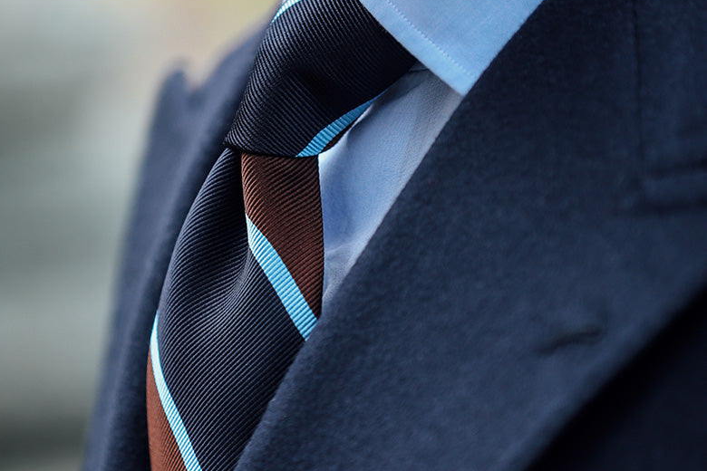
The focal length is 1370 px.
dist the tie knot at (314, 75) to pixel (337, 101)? 1 centimetre
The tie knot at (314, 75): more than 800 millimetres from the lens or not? no
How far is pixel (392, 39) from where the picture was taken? 37 centimetres
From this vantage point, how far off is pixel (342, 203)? 39 centimetres
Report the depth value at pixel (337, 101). 37 centimetres
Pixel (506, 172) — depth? 33 centimetres
